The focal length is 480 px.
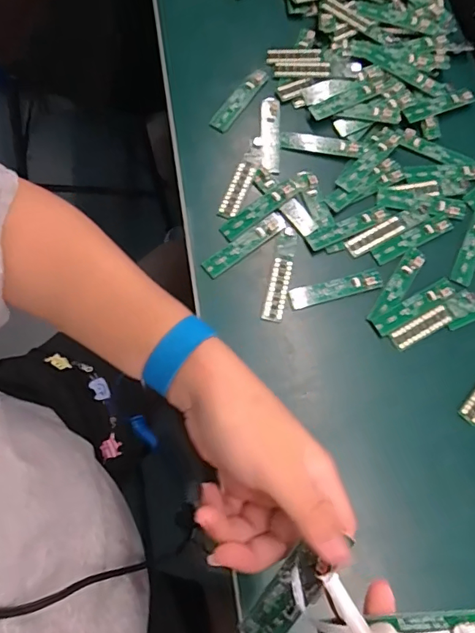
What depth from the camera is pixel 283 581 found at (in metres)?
0.252

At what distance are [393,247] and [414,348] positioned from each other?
0.311ft

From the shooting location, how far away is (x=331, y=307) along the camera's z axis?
41.4 centimetres

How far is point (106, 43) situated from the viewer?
80.2 centimetres

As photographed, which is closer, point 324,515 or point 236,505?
point 324,515

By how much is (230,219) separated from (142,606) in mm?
334

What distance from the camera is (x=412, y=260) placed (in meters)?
0.429

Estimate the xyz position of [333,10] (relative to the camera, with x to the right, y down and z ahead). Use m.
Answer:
(0.100, -0.321, 0.507)

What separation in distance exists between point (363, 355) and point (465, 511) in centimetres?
14.2

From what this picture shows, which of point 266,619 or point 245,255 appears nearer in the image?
point 266,619

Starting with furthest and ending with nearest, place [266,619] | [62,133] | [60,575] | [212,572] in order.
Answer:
[62,133]
[212,572]
[60,575]
[266,619]

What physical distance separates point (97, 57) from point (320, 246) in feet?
2.131

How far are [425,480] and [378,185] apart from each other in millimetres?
263

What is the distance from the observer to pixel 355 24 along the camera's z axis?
0.500 m

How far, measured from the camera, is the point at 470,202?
0.458 meters

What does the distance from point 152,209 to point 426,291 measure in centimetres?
73.0

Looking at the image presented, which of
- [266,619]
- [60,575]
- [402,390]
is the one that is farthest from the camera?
[402,390]

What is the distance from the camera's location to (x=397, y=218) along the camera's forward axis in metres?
0.442

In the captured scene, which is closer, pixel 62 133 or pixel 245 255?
pixel 245 255

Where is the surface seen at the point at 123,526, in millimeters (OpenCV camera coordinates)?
(-101, 186, 416)

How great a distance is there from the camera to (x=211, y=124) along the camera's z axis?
463 millimetres

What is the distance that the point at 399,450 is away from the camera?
38.1 centimetres

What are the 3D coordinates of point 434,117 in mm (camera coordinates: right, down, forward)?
(196, -199, 481)
